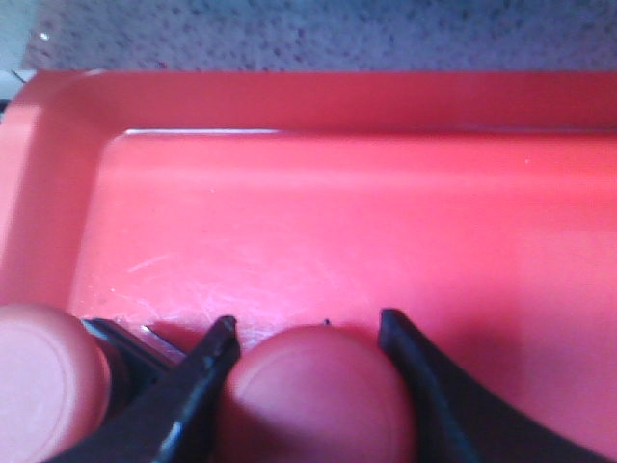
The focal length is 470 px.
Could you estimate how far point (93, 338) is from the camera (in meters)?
0.10

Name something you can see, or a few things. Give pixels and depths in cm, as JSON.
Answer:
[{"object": "red tray", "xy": [337, 193], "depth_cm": 18.7}, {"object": "red button", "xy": [318, 395], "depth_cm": 8.7}]

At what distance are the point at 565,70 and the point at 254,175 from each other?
114mm

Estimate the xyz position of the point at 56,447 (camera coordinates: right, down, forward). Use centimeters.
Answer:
(-4.7, 4.3, 9.1)

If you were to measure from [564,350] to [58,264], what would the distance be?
7.21 inches

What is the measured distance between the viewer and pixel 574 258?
0.564 ft

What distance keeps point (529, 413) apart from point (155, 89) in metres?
0.17

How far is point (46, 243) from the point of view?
0.18 m

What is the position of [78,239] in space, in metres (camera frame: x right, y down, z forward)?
(-0.089, 0.008, 0.187)

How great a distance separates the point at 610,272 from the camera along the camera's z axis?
0.557 feet

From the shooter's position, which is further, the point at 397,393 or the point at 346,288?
the point at 346,288

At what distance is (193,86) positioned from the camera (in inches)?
6.70

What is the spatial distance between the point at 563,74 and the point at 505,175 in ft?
0.14

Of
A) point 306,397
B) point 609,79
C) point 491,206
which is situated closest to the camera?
point 306,397

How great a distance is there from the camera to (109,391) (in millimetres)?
104

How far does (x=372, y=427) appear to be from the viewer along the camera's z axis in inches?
3.30

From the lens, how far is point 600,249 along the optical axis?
0.17m

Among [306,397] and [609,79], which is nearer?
[306,397]
